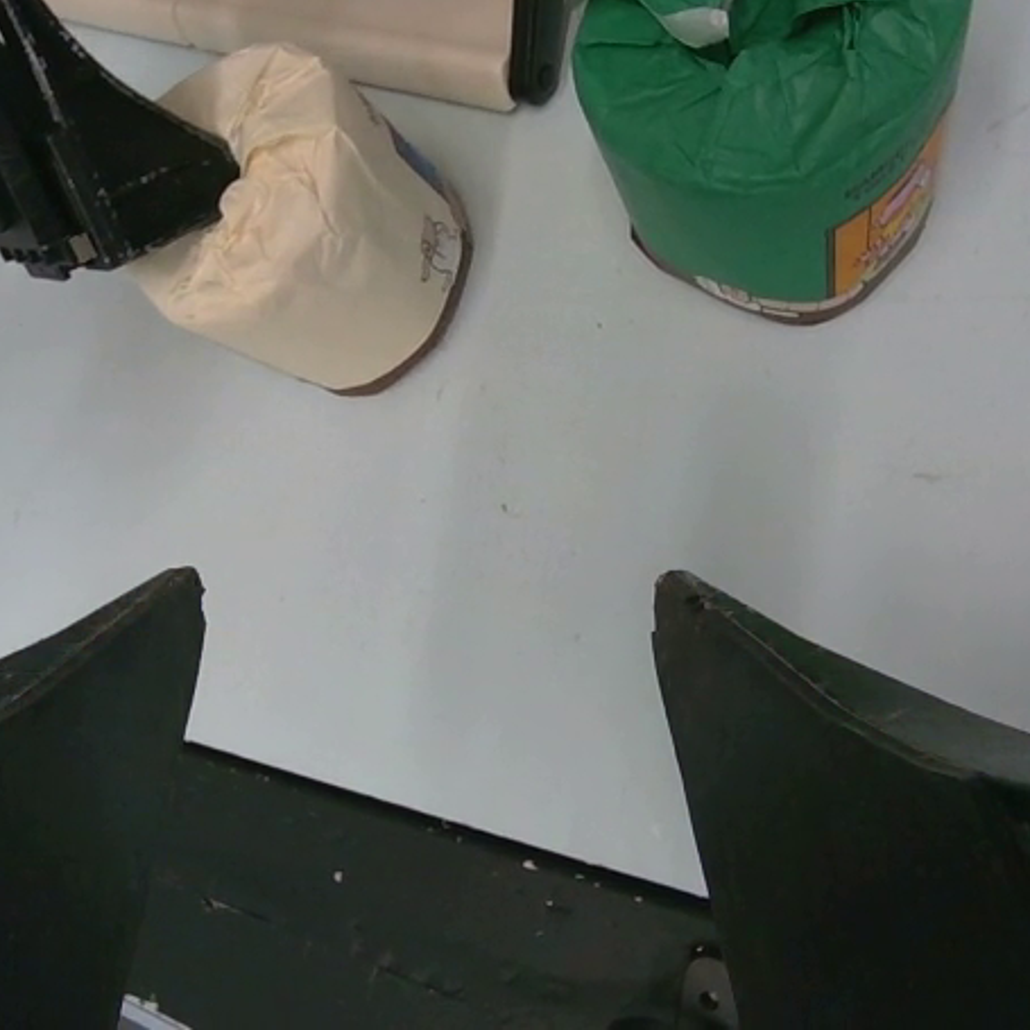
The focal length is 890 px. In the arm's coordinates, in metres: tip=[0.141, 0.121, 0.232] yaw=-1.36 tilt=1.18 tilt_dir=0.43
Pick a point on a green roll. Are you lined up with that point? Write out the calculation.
Green roll: pixel (761, 103)
Where the gripper would land if lowered vertically: (695, 654)
Error right in the picture ≈ 0.053 m
Error up in the picture ≈ 0.143 m
Picture right, in the arm's axes = (cos(yaw), sin(yaw)) = (cos(-1.36), sin(-1.36)) = (0.209, -0.978)
Picture up, in the arm's axes = (-sin(yaw), cos(yaw)) = (0.978, 0.209)
Move = error right × picture right + error up × picture up = 0.053 × (0.209, -0.978) + 0.143 × (0.978, 0.209) = (0.151, -0.022) m
New position = tip + move = (0.141, 0.121) + (0.151, -0.022) = (0.292, 0.099) m
Length of the move = √(0.151² + (-0.022)²) = 0.153 m
Lined up (within 0.02 m)? 0.153 ≥ 0.02, so no
